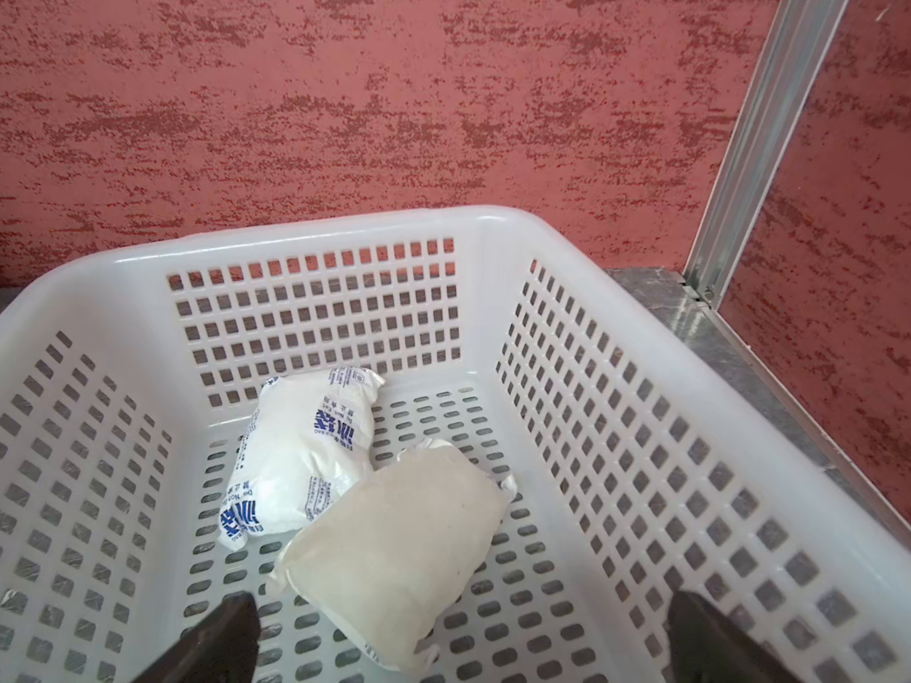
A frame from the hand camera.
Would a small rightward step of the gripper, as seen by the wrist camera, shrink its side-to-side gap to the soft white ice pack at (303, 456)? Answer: no
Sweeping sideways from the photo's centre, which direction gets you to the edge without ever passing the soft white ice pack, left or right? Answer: right
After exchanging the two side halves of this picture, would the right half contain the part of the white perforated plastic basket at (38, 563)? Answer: yes
